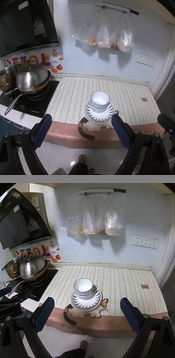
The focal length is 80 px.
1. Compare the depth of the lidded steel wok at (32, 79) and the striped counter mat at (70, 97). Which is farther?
The striped counter mat.
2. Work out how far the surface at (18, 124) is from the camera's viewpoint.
40.4 centimeters.
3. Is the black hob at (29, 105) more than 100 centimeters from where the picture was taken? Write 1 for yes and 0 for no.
0
